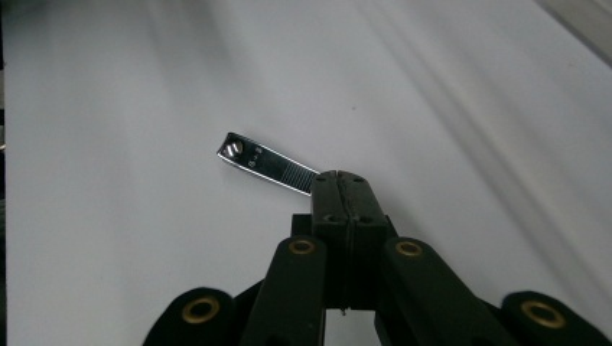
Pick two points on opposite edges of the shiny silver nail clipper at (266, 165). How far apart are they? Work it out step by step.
Real size ≈ 1.2 cm
Edge pixels: (261, 177), (273, 151)
Apparent size = sqrt((273 - 261)^2 + (177 - 151)^2) = 29 px
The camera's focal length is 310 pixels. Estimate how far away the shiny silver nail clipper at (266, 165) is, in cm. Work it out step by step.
Depth = focal length * real size / apparent size = 310 * 1.2 / 29 = 12.8 cm
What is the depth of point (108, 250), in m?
0.14
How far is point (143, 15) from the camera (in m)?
0.19
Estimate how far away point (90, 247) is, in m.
0.14
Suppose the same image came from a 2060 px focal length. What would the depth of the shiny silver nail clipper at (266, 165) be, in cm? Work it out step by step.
Depth = focal length * real size / apparent size = 2060 * 1.2 / 29 = 85.2 cm
